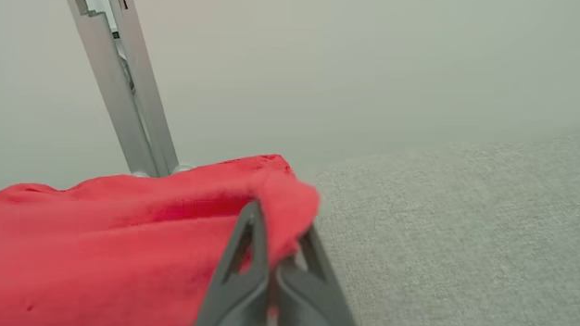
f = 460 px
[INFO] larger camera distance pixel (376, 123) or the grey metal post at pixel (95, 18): pixel (376, 123)
